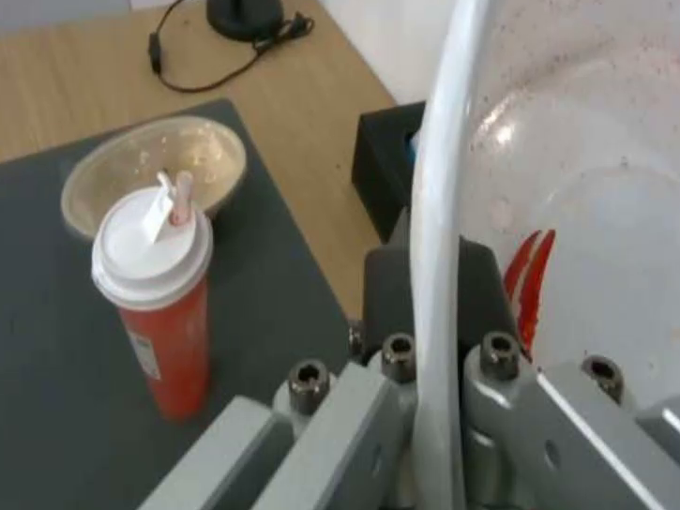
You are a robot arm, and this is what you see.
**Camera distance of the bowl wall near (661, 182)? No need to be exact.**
172 millimeters

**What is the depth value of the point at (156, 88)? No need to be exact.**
771 millimeters

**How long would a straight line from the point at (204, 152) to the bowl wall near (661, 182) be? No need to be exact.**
571 millimeters

